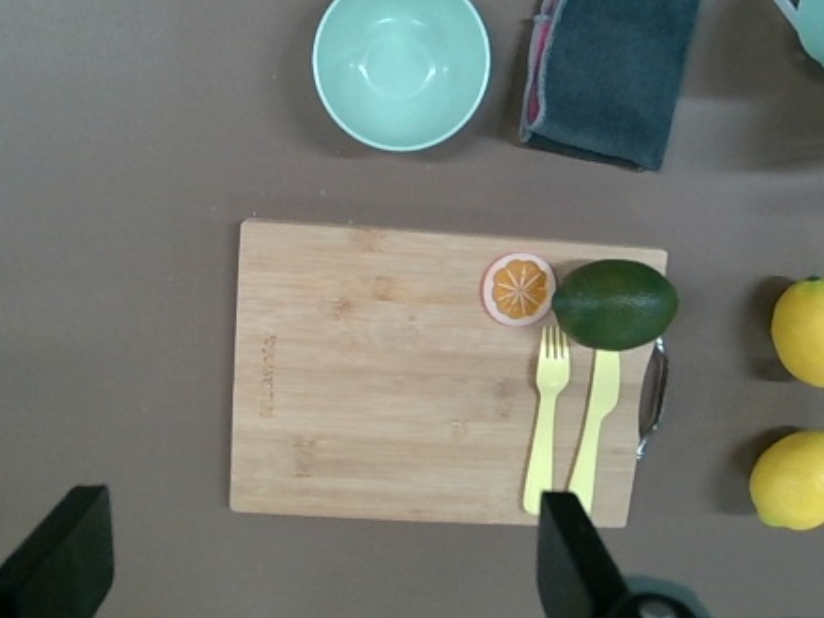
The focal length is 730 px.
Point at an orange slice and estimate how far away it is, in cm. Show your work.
Position in the image: (518, 282)
Opposite edges: (518, 254), (518, 325)
Span in pixels = 325 - 254 = 71 px
Physical span ≈ 5.6 cm
Distance = focal length × physical span / span in pixels = 730 × 5.6 / 71 = 57.6 cm
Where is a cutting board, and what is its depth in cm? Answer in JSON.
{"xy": [385, 399], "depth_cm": 57.5}
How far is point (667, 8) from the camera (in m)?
0.528
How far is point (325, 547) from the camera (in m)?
0.606
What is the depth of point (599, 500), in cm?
59.6
